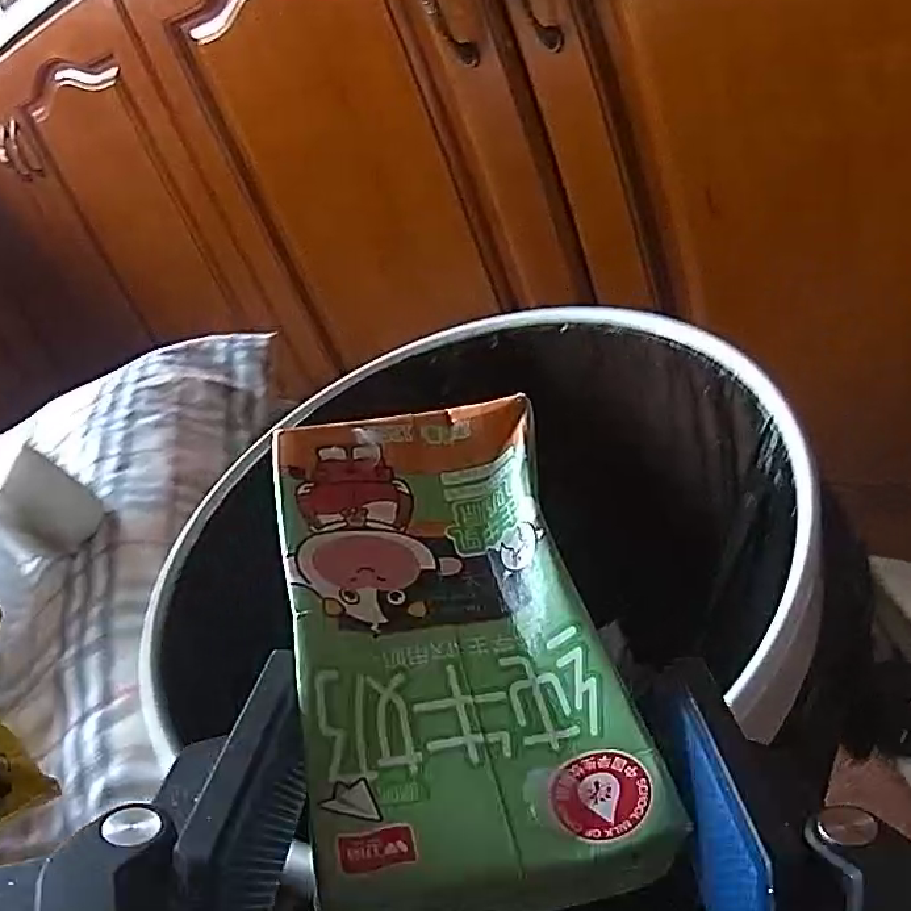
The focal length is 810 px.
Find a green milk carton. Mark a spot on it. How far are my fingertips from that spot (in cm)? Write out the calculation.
Where the fingertips would meet: at (488, 686), depth ≈ 12.9 cm
Green milk carton: at (481, 767), depth ≈ 10.1 cm
Forward = object depth − fingertip depth = 10.1 − 12.9 = -2.8 cm
Right of the fingertips ≈ -0.1 cm
Down from the fingertips ≈ 0.3 cm
Total distance = √(forward² + right² + down²) = √((-2.8)² + (-0.1)² + 0.3²) = 2.8 cm
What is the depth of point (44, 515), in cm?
29.2
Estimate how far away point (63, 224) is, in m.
1.139
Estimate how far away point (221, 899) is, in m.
0.070
